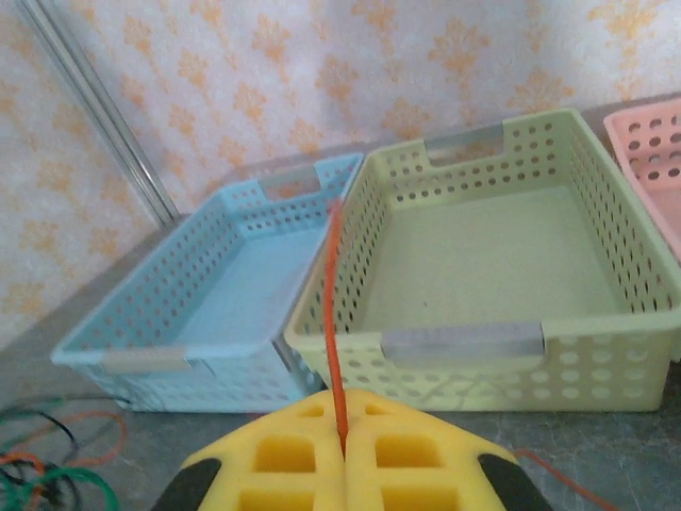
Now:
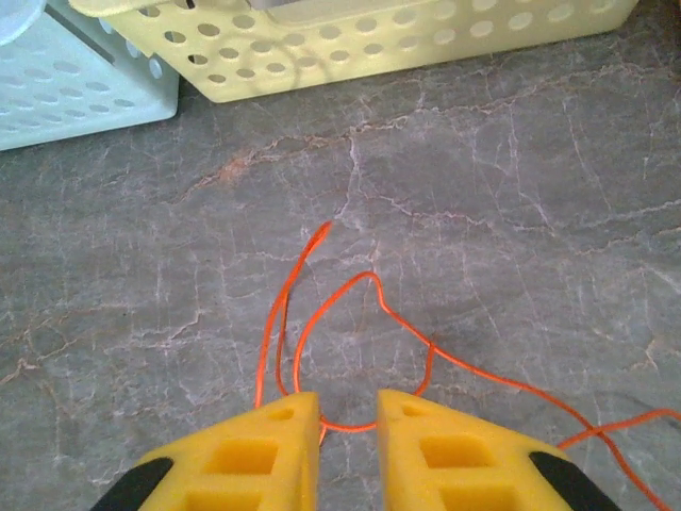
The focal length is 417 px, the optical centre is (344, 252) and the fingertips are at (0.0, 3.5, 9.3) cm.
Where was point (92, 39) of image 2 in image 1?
[285, 358]
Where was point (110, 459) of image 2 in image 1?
out of view
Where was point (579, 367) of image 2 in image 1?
out of view
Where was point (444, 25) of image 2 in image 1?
[512, 386]
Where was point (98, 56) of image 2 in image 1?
[284, 367]
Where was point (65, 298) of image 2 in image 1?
out of view
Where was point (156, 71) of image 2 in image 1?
[310, 380]
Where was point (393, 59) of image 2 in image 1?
[475, 402]
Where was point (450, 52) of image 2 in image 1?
[520, 405]
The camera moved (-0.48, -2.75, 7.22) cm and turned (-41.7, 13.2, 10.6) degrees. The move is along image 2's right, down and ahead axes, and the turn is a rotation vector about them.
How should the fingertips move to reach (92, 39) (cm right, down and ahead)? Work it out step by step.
In image 1: (285, 358)
Lens distortion: small
Corrected for the turn = (285, 358) rotated by (41.7, -13.2, -10.6) degrees = (161, 55)
Shift in x = 161 − 92 = 69 px
Pixels from centre = 161 − 344 = -183 px
Depth = (focal length × move right − pixels from centre × move ahead) ÷ shift = (417 × (-0.48) − (-183) × 7.22) ÷ 69 = (-200.16 − (-1321.26)) ÷ 69 = 1121.1 ÷ 69 = 16.2 cm
Right of the camera = (x − centre x) × depth ÷ focal length = (92 − 344) × 16.2 ÷ 417 = -9.8 cm
Down from the camera = (y − centre y) × depth ÷ focal length = (39 − 252) × 16.2 ÷ 417 = -8.3 cm
Offset = (right, down, depth) − fingertips = (-9.8, -8.3, 16.2) − (0.0, 3.5, 9.3) = (-9.8, -11.8, 6.9) cm
Between the fingers? no
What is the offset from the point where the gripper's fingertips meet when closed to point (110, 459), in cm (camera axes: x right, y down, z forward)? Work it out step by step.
In image 1: out of view, so can't triangulate
Depth by eye ≈ 19.2 cm
Right of the camera ≈ -10.9 cm
Down from the camera ≈ 9.7 cm
Offset = (right, down, depth) − fingertips = (-10.9, 9.7, 19.2) − (0.0, 3.5, 9.3) = (-10.9, 6.2, 9.9) cm
Between the fingers? no
